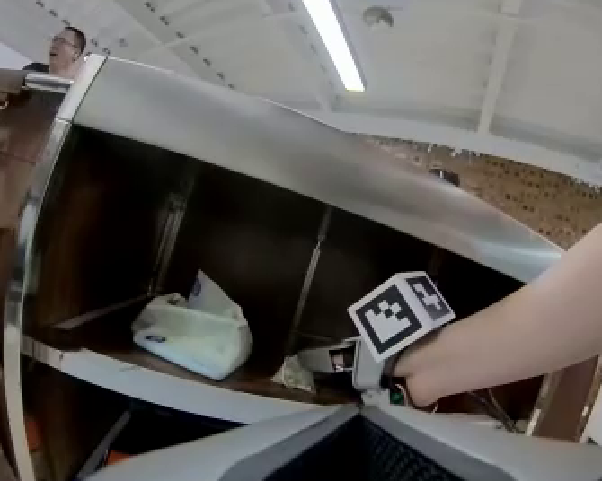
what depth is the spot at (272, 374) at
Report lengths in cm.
Depth: 35.5 centimetres.
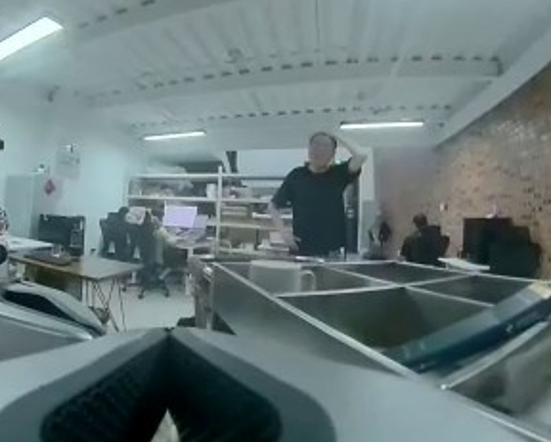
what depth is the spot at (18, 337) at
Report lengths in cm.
Depth: 12.7 centimetres.
